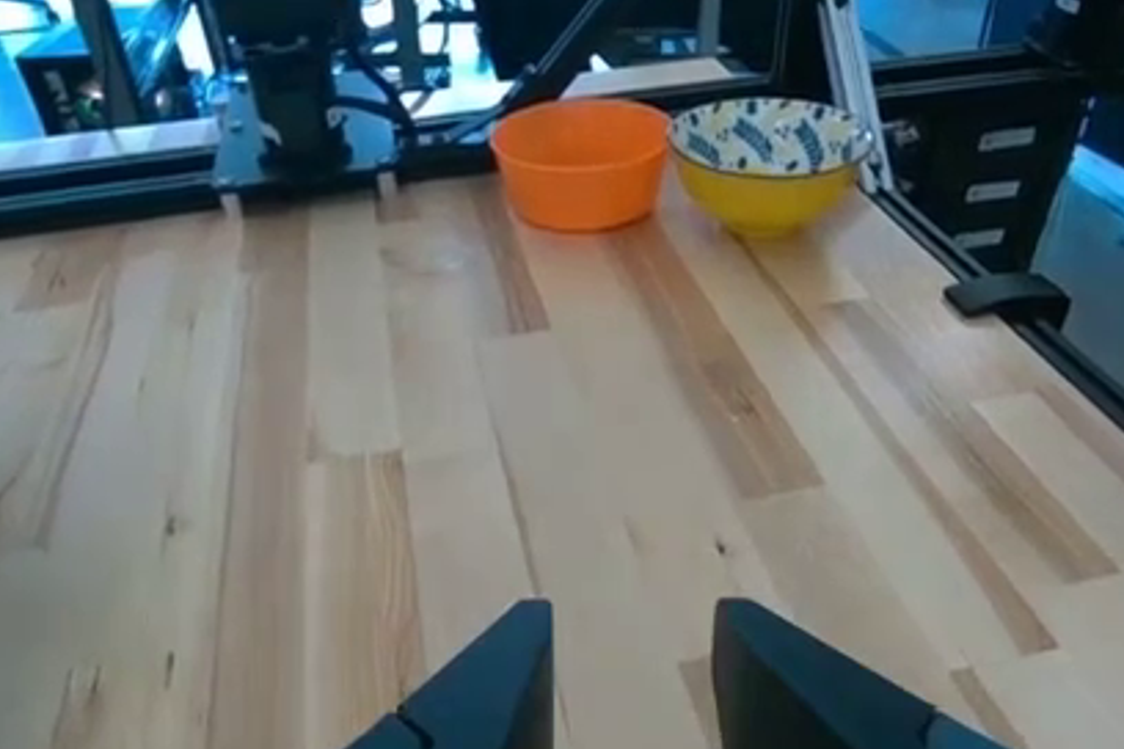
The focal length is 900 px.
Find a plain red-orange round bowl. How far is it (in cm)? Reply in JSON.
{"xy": [585, 174], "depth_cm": 53.8}
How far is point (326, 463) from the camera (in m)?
0.41
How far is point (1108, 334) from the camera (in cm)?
196.1
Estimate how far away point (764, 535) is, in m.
0.36
